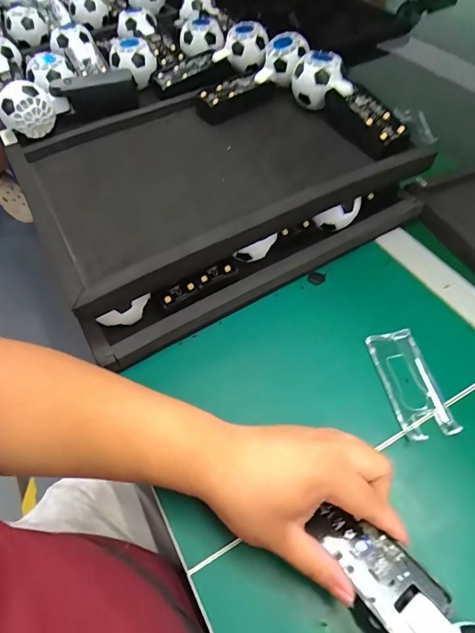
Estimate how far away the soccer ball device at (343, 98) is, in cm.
47.7
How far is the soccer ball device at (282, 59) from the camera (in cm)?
53.0
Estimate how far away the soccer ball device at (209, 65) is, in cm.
55.3
